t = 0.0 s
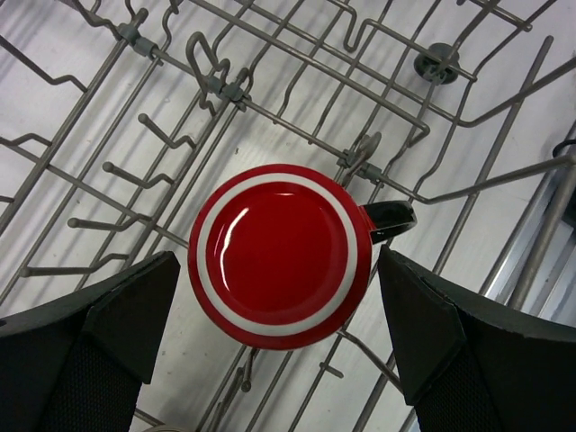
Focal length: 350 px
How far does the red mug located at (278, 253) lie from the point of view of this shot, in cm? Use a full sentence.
In this image, the depth of the red mug located at (278, 253) is roughly 15.2 cm.
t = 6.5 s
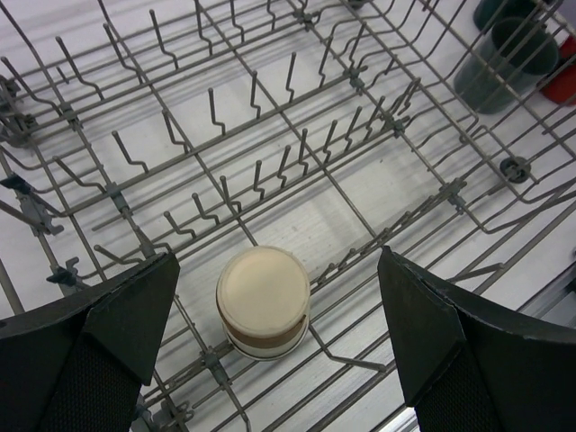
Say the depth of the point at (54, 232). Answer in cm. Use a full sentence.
The picture puts the point at (54, 232) at a depth of 28.1 cm.
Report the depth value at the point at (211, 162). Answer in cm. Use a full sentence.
Along the camera's viewing axis, the point at (211, 162) is 40.0 cm out.
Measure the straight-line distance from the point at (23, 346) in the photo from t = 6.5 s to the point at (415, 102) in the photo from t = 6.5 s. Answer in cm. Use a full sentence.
The distance of the point at (23, 346) in the photo from t = 6.5 s from the point at (415, 102) in the photo from t = 6.5 s is about 49.3 cm.
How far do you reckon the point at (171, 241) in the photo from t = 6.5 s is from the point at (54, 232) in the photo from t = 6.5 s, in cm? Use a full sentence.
The distance separating the point at (171, 241) in the photo from t = 6.5 s and the point at (54, 232) in the photo from t = 6.5 s is roughly 10.7 cm.
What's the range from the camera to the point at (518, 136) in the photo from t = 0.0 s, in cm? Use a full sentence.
The camera is separated from the point at (518, 136) in the photo from t = 0.0 s by 30.5 cm.
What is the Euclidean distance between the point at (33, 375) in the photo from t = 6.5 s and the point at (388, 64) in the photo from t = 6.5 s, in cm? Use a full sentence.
The distance of the point at (33, 375) in the photo from t = 6.5 s from the point at (388, 64) in the photo from t = 6.5 s is about 51.7 cm.
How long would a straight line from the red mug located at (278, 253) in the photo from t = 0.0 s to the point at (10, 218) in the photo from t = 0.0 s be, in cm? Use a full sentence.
The vector from the red mug located at (278, 253) in the photo from t = 0.0 s to the point at (10, 218) in the photo from t = 0.0 s has a length of 19.8 cm.
